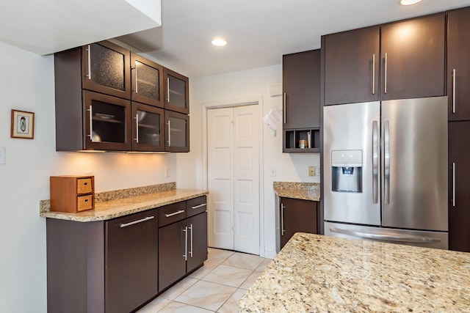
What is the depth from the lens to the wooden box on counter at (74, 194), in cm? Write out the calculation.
Edge pixels: (50, 194), (94, 194)
Actual size parallel to the image plane ≈ 34.3 cm
Apparent size = 94 - 50 = 44 px
Focal length ≈ 260 px
Depth = focal length · actual size / apparent size = 260 · 34.3 / 44 = 202.7 cm
